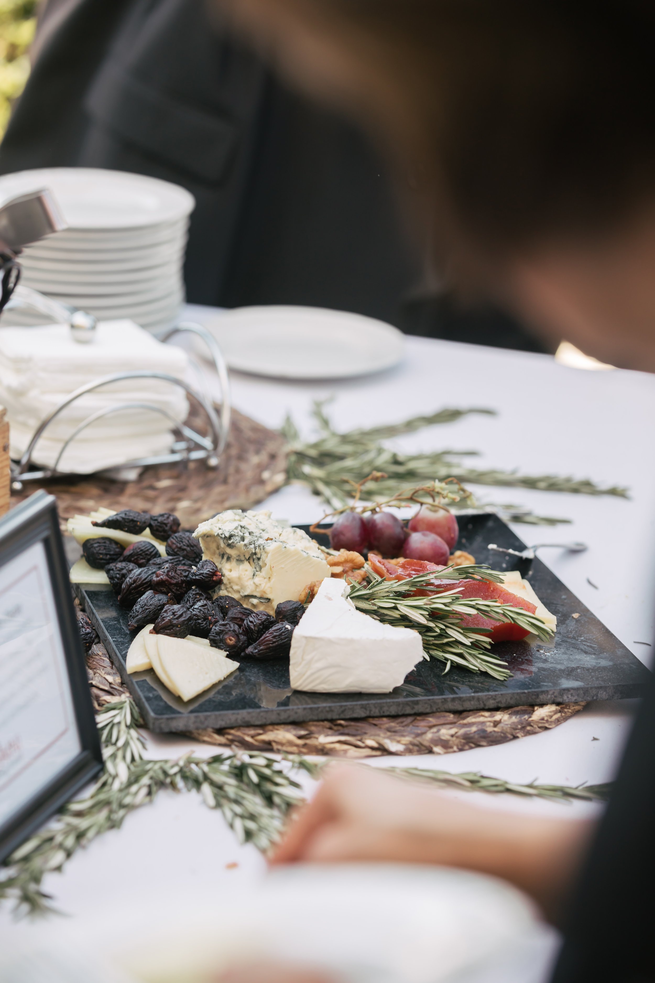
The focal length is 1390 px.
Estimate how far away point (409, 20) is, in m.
0.533
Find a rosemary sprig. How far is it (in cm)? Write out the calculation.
Pixel: (400, 468)
Edges: (291, 450), (623, 489)
Apparent size = sqrt((623 - 291)^2 + (489 - 450)^2) = 334 px
Real size ≈ 30.9 cm
Distance = focal length * real size / apparent size = 1390 * 30.9 / 334 = 128.6 cm
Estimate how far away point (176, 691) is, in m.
0.874
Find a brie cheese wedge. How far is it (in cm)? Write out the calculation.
Pixel: (349, 647)
Edges: (294, 633), (415, 664)
Apparent size = sqrt((415 - 294)^2 + (664 - 633)^2) = 125 px
Real size ≈ 8.0 cm
Distance = focal length * real size / apparent size = 1390 * 8.0 / 125 = 89.0 cm
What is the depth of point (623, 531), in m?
1.215
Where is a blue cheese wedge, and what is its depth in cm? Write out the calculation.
Pixel: (260, 557)
Edges: (195, 530), (322, 579)
Apparent size = sqrt((322 - 195)^2 + (579 - 530)^2) = 136 px
Real size ≈ 9.4 cm
Distance = focal length * real size / apparent size = 1390 * 9.4 / 136 = 96.1 cm
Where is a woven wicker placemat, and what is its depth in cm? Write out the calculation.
Pixel: (358, 731)
Edges: (95, 704), (567, 719)
Apparent size = sqrt((567 - 95)^2 + (719 - 704)^2) = 472 px
Real size ≈ 29.8 cm
Distance = focal length * real size / apparent size = 1390 * 29.8 / 472 = 87.8 cm
